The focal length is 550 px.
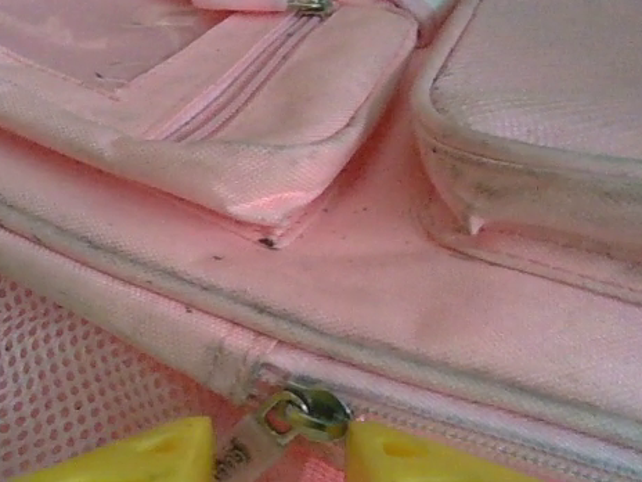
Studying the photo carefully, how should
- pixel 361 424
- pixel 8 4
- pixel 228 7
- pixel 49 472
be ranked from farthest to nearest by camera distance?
pixel 228 7
pixel 8 4
pixel 361 424
pixel 49 472

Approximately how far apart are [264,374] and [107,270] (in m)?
0.042

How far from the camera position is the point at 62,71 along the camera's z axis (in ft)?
0.487

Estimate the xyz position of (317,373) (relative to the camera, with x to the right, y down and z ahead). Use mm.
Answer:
(-1, 28, 114)

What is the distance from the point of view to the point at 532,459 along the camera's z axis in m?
0.102

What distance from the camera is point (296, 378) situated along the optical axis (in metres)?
0.113

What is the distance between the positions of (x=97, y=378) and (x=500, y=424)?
0.084m

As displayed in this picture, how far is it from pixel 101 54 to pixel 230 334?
0.312 feet

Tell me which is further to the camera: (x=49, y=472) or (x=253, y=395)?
(x=253, y=395)

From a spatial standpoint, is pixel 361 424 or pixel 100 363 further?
pixel 100 363

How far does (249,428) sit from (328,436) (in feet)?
0.051

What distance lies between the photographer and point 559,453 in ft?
0.333

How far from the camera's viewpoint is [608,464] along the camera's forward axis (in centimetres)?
10.1

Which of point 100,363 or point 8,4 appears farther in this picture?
point 8,4

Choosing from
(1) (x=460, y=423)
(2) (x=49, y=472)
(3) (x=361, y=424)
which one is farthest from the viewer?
(1) (x=460, y=423)

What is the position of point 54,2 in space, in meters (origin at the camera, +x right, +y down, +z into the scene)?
(-0.083, -0.074, 0.163)

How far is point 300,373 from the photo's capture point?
0.114 m

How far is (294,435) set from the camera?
0.347ft

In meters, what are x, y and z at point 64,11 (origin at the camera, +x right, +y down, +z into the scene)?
(-0.079, -0.071, 0.162)

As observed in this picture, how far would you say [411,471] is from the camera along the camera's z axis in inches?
2.91

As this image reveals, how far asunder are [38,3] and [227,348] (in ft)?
0.413

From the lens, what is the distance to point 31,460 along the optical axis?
109 mm
